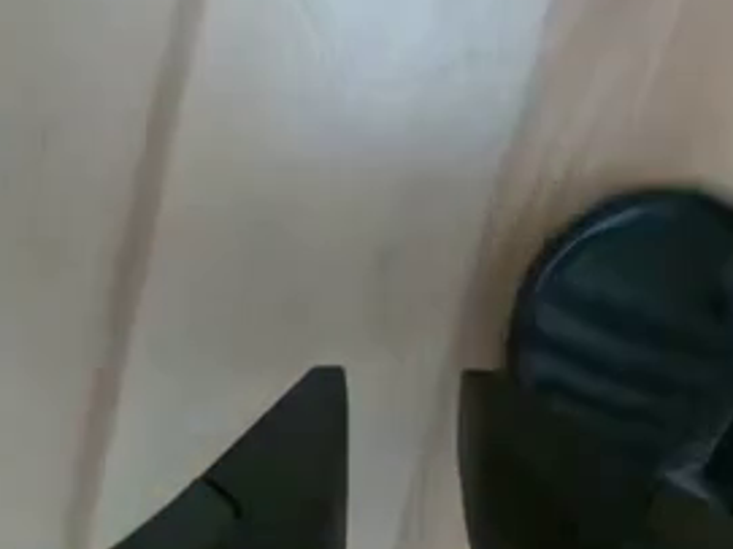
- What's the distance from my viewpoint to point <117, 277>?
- In camera coordinates, point <117, 277> has a depth of 0.111 metres.
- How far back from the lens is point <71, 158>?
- From the look of it, point <71, 158> is 0.106 metres from the camera.
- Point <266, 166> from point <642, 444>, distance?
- Point <266, 166> and point <642, 444> sit about 0.065 metres from each other.
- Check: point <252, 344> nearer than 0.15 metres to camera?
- Yes.
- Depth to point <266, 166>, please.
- The depth of point <266, 166> is 0.112 metres.
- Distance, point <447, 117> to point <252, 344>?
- Taking depth into account, point <447, 117> and point <252, 344> are 0.040 metres apart.
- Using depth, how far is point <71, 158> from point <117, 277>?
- From point <71, 158> to point <117, 277> it is 0.016 metres.
